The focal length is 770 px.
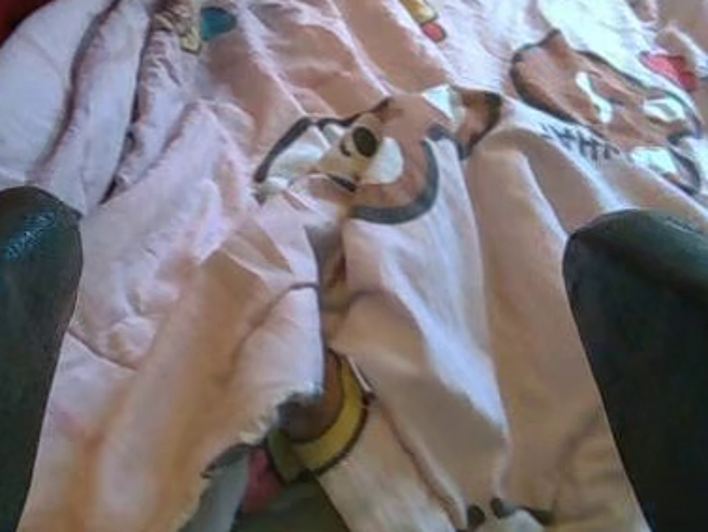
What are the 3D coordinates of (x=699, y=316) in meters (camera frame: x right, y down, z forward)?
(0.033, 0.005, 0.078)

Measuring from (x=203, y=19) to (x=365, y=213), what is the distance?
32.9 centimetres

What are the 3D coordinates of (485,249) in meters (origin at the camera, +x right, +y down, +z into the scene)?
(0.076, -0.011, 0.456)

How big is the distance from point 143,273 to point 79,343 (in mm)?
55

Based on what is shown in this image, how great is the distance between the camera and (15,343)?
7.7cm

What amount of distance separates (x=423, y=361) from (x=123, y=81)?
30.5 cm

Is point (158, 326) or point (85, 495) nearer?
point (85, 495)

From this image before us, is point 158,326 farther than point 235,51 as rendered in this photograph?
No

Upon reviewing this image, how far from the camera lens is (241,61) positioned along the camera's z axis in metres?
0.620

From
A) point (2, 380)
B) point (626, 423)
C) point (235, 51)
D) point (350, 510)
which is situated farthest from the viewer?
point (235, 51)

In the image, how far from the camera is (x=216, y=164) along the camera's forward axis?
52.0cm

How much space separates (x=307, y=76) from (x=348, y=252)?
27.4 cm

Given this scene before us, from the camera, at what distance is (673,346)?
0.083 meters

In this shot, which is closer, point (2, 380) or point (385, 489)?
point (2, 380)

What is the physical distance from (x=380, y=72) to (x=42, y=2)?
0.951 feet

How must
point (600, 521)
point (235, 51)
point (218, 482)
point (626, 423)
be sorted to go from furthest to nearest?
point (235, 51), point (600, 521), point (218, 482), point (626, 423)

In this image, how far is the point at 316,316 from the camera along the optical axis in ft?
1.178

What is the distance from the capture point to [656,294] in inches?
3.36

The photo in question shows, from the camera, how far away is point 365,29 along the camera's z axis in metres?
0.702

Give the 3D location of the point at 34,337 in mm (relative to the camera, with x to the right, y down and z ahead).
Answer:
(-36, 8, 84)

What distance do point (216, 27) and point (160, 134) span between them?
180 mm

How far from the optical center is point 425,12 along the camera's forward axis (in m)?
0.766

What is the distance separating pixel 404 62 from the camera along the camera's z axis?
671mm
